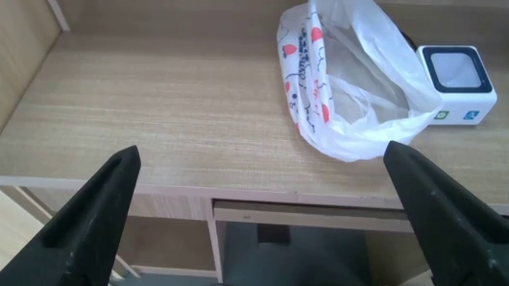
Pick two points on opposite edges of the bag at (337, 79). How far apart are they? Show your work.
Actual size: about 20.0 cm
Edge pixels: (289, 107), (406, 40)
Size in pixels = sqrt((406 - 289)^2 + (107 - 40)^2) = 135 px
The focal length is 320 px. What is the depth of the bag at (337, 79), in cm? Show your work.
Depth = focal length * actual size / size in pixels = 320 * 20.0 / 135 = 47.4 cm
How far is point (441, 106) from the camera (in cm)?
36.6
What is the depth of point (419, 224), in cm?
10.5
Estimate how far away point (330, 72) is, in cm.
51.2
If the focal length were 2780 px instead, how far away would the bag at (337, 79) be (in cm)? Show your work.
Depth = focal length * actual size / size in pixels = 2780 * 20.0 / 135 = 411.9 cm
